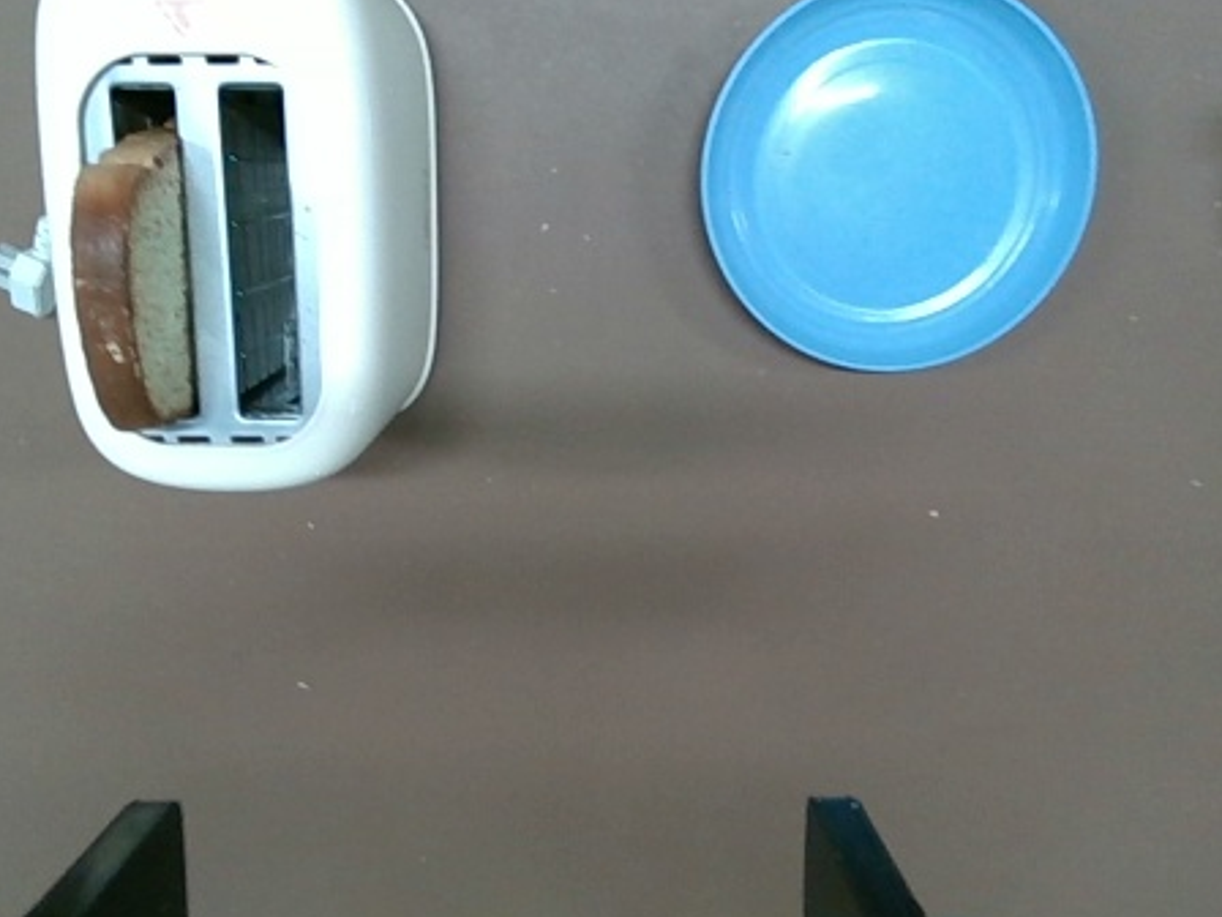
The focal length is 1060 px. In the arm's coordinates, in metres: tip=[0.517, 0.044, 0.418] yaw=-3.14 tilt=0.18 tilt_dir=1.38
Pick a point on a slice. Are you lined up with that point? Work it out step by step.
Slice: pixel (129, 203)
Where the gripper would land: (572, 333)
Error right in the picture ≈ -0.143 m
Error up in the picture ≈ 0.083 m
Picture right, in the arm's axes = (cos(yaw), sin(yaw)) = (cos(-3.14), sin(-3.14)) = (-1.000, -0.002)
Picture up, in the arm's axes = (-sin(yaw), cos(yaw)) = (0.002, -1.000)
Move = error right · picture right + error up · picture up = -0.143 · (-1.000, -0.002) + 0.083 · (0.002, -1.000) = (0.143, -0.083) m
Target = tip + move = (0.517, 0.044) + (0.143, -0.083) = (0.660, -0.039) m
Length of the move = √(0.143² + (-0.083)²) = 0.165 m
Lined up (within 0.02 m)? 0.165 ≥ 0.02, so no
